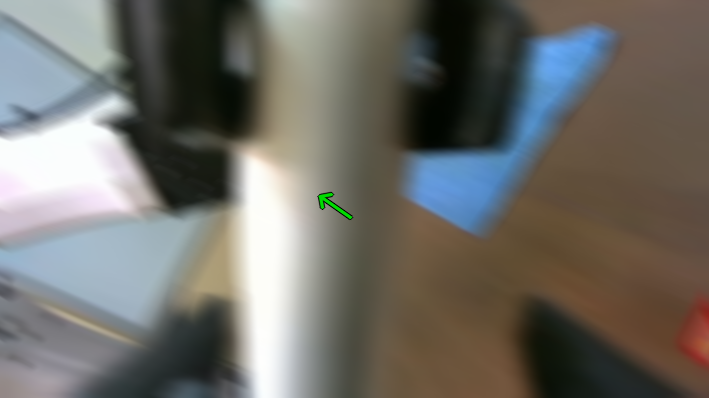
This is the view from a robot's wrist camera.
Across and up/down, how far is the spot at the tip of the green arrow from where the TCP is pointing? 9 mm to the left, 39 mm up
